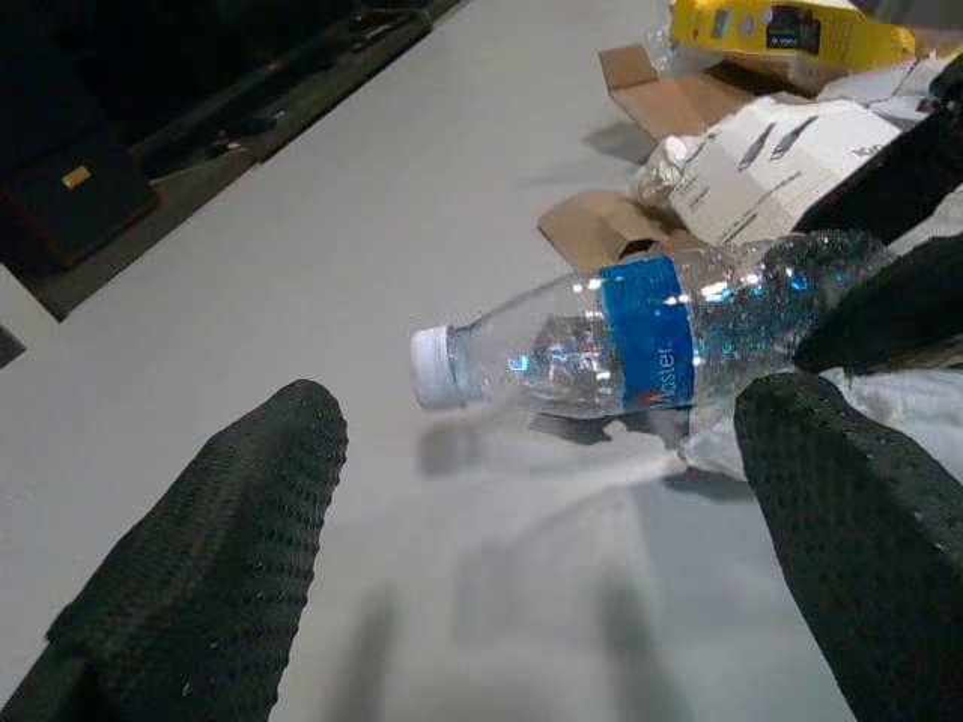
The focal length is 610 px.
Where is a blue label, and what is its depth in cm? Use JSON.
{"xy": [647, 312], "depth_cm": 18.9}
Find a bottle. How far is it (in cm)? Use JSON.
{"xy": [677, 331], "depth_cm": 18.6}
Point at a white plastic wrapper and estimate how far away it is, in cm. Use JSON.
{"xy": [918, 402], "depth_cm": 20.0}
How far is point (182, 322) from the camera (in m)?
0.458
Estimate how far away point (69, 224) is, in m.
0.932
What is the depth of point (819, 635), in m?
0.078
